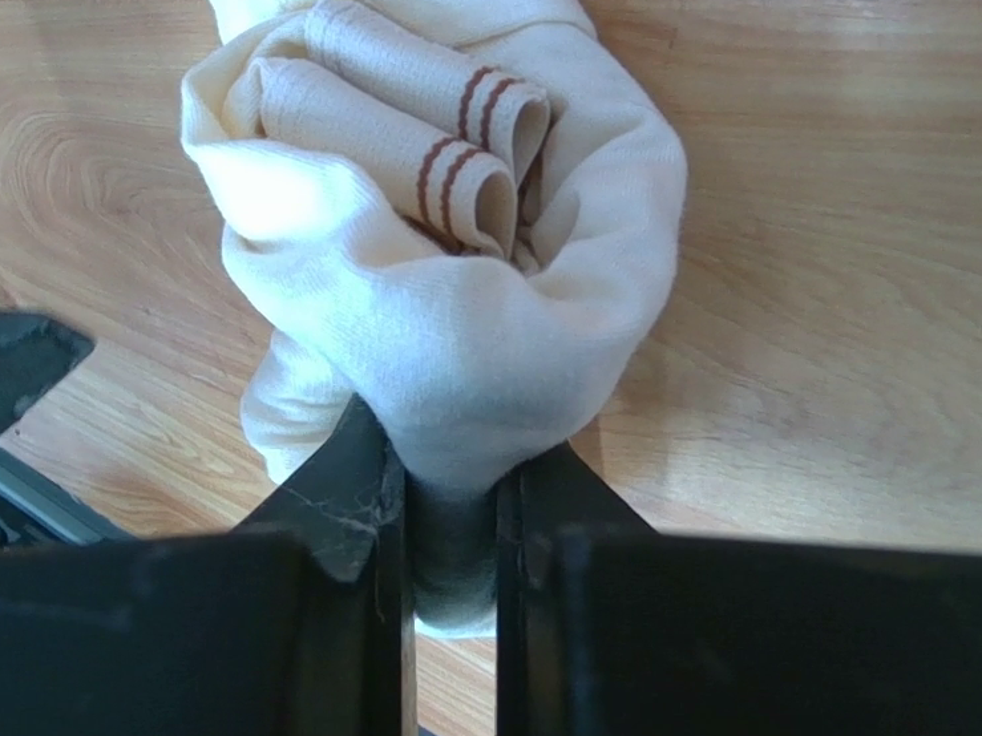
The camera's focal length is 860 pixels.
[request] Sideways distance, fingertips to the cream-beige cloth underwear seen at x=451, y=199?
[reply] Should be 0.2 cm left.
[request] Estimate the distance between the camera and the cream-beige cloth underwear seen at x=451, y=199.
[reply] Looks like 10.8 cm.
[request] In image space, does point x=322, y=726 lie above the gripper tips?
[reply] No.
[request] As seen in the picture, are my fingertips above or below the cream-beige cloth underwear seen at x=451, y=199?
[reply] In the picture, the fingertips are below the cream-beige cloth underwear seen at x=451, y=199.
